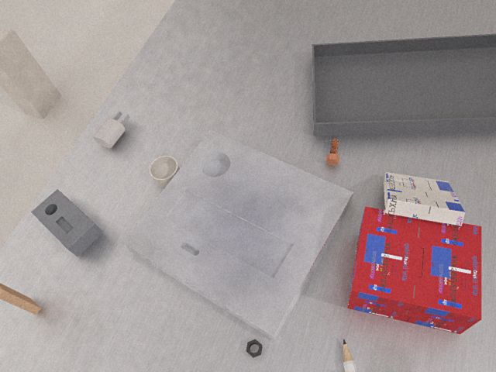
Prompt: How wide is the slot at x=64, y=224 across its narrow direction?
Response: 0.8 cm

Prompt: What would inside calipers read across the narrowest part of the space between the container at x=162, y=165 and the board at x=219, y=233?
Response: 0.4 cm

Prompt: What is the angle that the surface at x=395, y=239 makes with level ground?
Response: 0 degrees

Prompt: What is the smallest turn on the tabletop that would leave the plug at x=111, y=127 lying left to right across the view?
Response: 62 degrees

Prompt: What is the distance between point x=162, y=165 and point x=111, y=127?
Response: 8.3 cm

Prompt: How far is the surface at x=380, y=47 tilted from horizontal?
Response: 90 degrees

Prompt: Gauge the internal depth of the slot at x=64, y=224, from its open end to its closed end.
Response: 0.4 cm

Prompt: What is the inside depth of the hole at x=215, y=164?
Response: 1.2 cm

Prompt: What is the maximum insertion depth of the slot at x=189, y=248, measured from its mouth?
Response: 0.7 cm

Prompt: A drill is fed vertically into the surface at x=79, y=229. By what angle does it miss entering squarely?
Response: 0 degrees

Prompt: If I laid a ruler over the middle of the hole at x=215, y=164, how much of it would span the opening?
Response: 3.2 cm

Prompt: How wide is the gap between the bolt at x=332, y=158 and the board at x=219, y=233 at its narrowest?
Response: 2.9 cm

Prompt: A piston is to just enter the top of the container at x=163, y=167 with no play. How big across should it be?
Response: 3.0 cm

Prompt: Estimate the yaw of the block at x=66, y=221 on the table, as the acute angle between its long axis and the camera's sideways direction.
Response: 41 degrees

